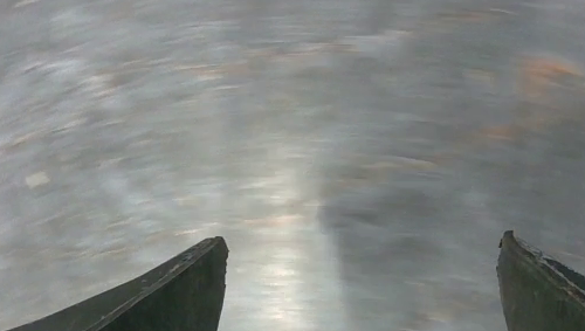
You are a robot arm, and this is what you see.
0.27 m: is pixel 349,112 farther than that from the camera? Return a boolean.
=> False
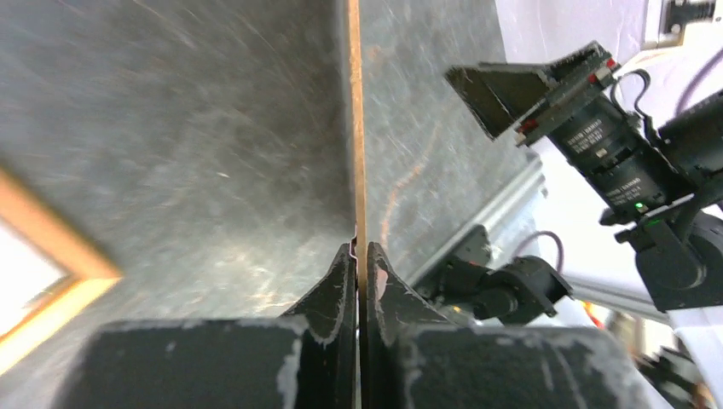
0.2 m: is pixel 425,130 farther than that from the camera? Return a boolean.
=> True
